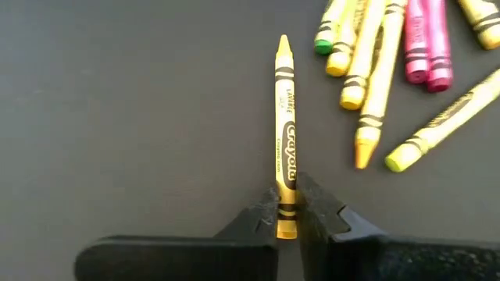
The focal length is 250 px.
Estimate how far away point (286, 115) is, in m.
0.109
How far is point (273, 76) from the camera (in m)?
0.120
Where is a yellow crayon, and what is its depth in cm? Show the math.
Pixel: (285, 133)
Endpoints: (284, 34), (286, 239)
Span in pixels = √((286 − 284)² + (239 − 34)²) = 205 px
True span ≈ 9.4 cm
Depth = focal length × true span / span in pixels = 250 × 9.4 / 205 = 11.5 cm
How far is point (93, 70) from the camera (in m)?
0.125
